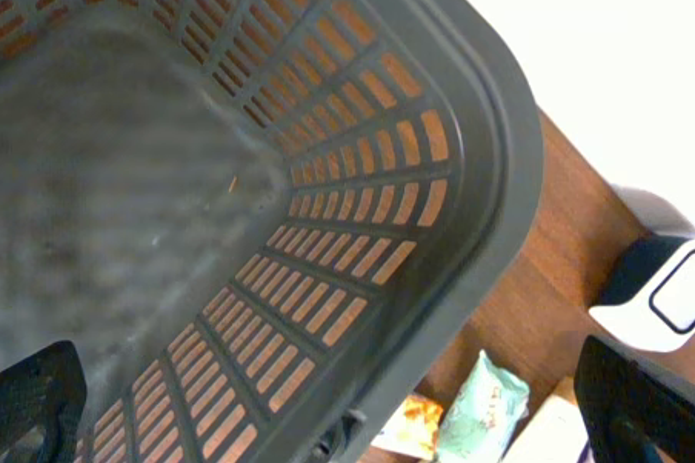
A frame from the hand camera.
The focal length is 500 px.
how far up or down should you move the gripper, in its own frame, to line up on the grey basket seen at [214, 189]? Move the gripper 11.2 cm down.
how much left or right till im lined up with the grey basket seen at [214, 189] About 10.1 cm left.
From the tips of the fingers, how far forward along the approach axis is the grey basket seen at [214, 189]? 30.7 cm.
